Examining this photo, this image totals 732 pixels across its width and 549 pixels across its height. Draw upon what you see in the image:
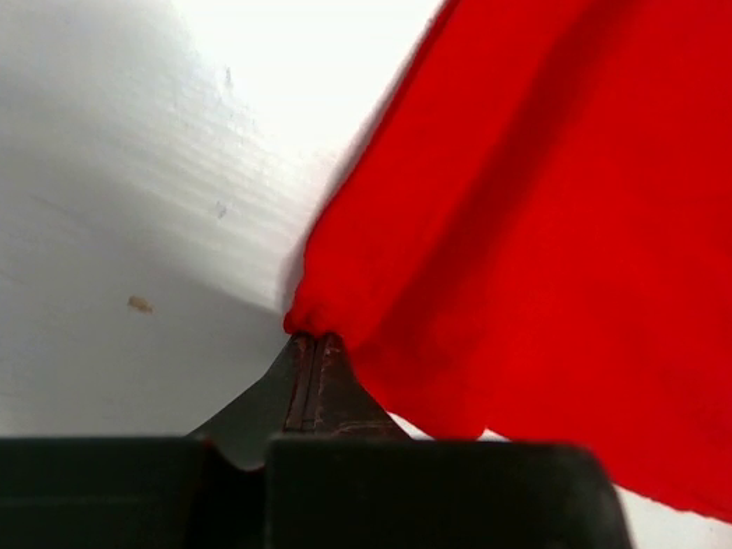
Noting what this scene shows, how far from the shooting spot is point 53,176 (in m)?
0.110

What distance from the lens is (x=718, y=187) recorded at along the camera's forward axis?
0.179 meters

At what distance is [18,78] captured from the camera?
10.1 centimetres

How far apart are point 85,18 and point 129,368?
8.0 centimetres

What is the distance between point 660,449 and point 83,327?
224 mm

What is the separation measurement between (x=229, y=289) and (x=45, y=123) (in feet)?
0.178

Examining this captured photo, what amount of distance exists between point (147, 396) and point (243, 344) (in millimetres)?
28

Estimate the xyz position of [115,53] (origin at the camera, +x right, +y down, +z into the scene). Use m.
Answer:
(-0.049, -0.043, 0.105)

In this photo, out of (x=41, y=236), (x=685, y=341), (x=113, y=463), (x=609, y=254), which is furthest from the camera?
(x=685, y=341)

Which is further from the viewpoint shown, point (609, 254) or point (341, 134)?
point (609, 254)

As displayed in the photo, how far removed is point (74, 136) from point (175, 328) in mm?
51

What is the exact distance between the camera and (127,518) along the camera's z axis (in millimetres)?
31

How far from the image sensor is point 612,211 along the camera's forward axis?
0.170 meters

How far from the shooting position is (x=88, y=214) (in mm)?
115

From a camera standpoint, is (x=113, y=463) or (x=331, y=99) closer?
(x=113, y=463)

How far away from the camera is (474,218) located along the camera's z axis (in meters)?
0.152

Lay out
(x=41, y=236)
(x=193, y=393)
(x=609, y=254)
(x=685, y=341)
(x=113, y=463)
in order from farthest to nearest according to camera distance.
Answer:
1. (x=685, y=341)
2. (x=609, y=254)
3. (x=193, y=393)
4. (x=41, y=236)
5. (x=113, y=463)

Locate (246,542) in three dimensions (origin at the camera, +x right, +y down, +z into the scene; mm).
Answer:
(-13, 28, 56)

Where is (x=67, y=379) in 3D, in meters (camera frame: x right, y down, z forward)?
(-0.073, 0.026, 0.130)

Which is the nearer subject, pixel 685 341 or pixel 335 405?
pixel 335 405

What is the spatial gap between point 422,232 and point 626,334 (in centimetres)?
9.5

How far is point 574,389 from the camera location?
0.642 feet

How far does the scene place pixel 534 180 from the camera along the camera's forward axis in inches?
5.95
